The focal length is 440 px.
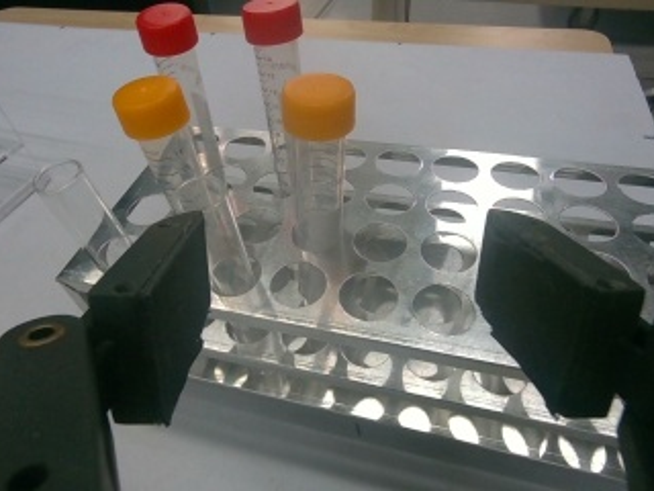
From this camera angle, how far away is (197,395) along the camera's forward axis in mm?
198

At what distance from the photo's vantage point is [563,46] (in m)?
0.449

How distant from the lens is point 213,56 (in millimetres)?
435

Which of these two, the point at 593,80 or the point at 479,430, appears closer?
the point at 479,430

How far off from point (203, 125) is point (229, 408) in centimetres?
12.4

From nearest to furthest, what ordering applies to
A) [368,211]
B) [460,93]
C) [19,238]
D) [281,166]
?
[368,211] → [281,166] → [19,238] → [460,93]

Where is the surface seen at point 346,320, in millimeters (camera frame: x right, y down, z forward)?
(6, 23, 136)

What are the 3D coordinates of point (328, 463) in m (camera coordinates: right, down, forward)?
(0.000, 0.087, 0.177)

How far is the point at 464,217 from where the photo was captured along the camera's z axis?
0.534ft

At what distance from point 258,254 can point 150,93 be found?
0.062 metres

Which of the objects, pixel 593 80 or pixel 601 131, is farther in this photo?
pixel 593 80

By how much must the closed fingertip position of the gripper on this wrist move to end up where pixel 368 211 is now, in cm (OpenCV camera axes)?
(1.1, -2.1, 5.4)

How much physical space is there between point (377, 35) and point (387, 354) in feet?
1.439

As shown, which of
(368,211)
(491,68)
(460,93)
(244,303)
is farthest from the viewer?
(491,68)

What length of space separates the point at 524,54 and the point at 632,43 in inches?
75.25

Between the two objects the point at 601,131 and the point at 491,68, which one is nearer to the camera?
the point at 601,131

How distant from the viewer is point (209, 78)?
405 mm

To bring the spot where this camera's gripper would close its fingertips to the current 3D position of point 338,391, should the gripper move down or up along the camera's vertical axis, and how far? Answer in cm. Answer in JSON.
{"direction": "down", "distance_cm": 4.5}

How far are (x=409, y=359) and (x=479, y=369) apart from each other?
0.019 meters

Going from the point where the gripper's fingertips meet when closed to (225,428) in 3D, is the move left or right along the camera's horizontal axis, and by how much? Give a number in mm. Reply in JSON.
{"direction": "left", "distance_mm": 48}

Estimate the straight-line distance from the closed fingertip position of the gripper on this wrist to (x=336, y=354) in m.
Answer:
0.044

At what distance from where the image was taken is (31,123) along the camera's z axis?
368 mm

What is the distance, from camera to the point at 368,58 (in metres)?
0.414

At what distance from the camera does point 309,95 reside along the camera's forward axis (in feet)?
0.397

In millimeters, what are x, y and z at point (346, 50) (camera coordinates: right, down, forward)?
(18, -188, 428)

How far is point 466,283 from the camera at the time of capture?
142 mm

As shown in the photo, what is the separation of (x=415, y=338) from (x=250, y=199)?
85mm
